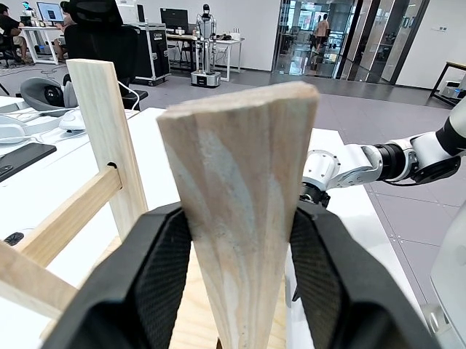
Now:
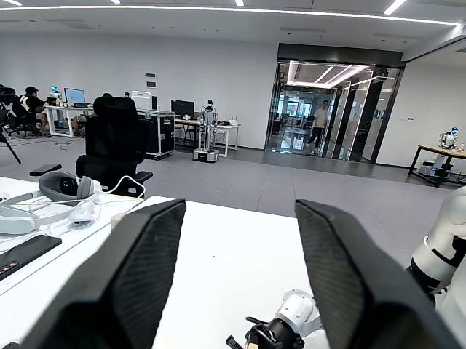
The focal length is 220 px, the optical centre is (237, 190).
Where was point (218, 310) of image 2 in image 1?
hidden
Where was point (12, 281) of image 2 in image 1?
[9, 184]
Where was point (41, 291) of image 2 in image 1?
[41, 190]
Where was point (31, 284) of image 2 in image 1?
[30, 185]
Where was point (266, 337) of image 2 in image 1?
moved
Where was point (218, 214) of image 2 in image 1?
hidden
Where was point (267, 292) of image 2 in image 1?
hidden
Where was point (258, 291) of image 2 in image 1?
hidden
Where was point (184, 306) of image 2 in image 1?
hidden
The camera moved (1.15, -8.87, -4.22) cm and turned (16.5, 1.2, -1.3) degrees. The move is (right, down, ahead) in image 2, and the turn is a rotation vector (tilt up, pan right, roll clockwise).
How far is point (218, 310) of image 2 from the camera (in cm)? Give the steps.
Match in image 1: hidden, so can't triangulate
Estimated depth: about 42.7 cm
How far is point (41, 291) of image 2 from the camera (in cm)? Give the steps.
Match in image 1: (41, 190)
Lens distortion: small
With the camera's turn undone = (41, 190) rotated by (-16.5, -1.2, 1.3) degrees = (24, 251)
Shift in y = 251 - 291 = -40 px
Pixels from centre = 251 - 190 = 61 px
Depth = (focal length * move down - pixels from centre * move ahead) / shift = (220 * (-8.87) - 61 * (-4.22)) / (-40) = (-1951.4 - (-257.42)) / (-40) = -1693.98 / (-40) = 42.3 cm
